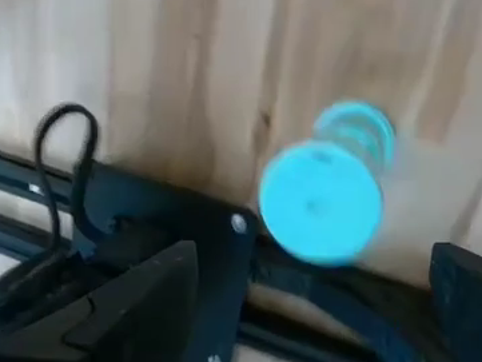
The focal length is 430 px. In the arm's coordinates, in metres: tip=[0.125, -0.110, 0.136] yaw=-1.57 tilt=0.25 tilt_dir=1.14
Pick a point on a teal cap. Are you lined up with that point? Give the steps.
Teal cap: pixel (323, 202)
Where the gripper would land: (328, 214)
Gap right in the picture ~ -0.002 m
Gap up in the picture ~ 0.004 m
Picture right, in the arm's axes = (cos(yaw), sin(yaw)) = (cos(-1.57), sin(-1.57)) = (0.001, -1.000)
Picture up, in the arm's axes = (-sin(yaw), cos(yaw)) = (1.000, 0.001)
Move = gap right * picture right + gap up * picture up = -0.002 * (0.001, -1.000) + 0.004 * (1.000, 0.001) = (0.004, 0.002) m
Target = tip + move = (0.125, -0.110) + (0.004, 0.002) = (0.129, -0.108) m
Length of the move = sqrt(0.004**2 + 0.002**2) = 0.004 m
Lined up (within 0.02 m)? 0.004 < 0.02, so yes
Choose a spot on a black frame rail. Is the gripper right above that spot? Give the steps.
Black frame rail: pixel (3, 174)
Where the gripper would land: (328, 214)
Gap right in the picture ~ -0.240 m
Gap up in the picture ~ -0.017 m, ignoring height (the point only appears above the landing spot because of the viewpoint)
Picture right, in the arm's axes = (cos(yaw), sin(yaw)) = (cos(-1.57), sin(-1.57)) = (0.001, -1.000)
Picture up, in the arm's axes = (-sin(yaw), cos(yaw)) = (1.000, 0.001)
Move = gap right * picture right + gap up * picture up = -0.240 * (0.001, -1.000) + (-0.017) * (1.000, 0.001) = (-0.017, 0.240) m
Target = tip + move = (0.125, -0.110) + (-0.017, 0.240) = (0.108, 0.130) m
Length of the move = sqrt((-0.017)**2 + 0.240**2) = 0.241 m
Lined up (within 0.02 m)? 0.241 >= 0.02, so no
